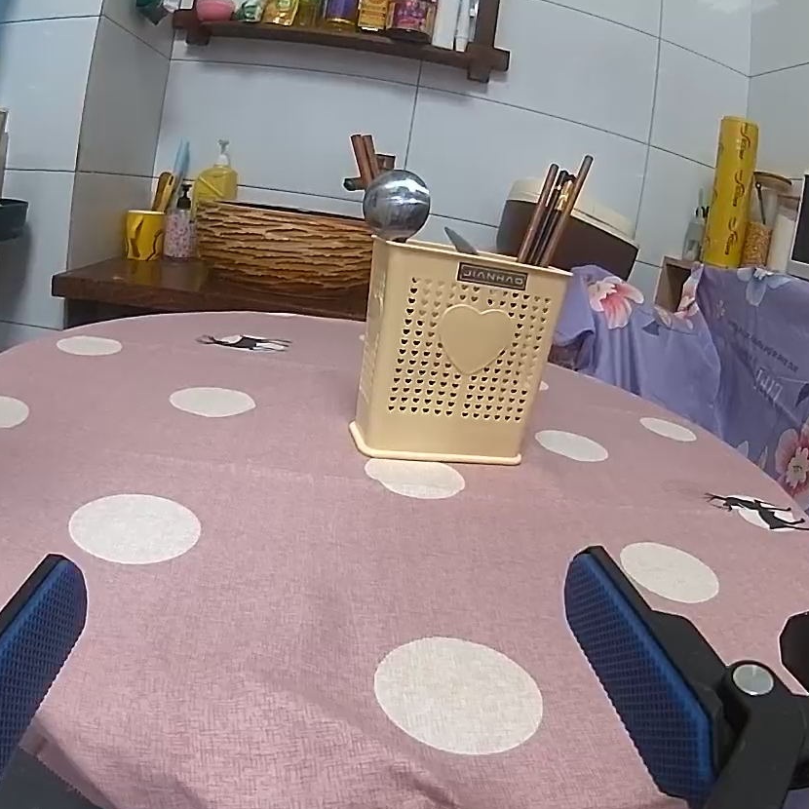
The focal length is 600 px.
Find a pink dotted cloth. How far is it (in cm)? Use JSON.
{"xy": [326, 666], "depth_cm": 22.5}
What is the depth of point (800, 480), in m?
0.68
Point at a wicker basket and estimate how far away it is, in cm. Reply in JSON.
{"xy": [250, 243], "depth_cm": 96.4}
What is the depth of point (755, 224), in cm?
105.6
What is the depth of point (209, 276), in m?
1.08
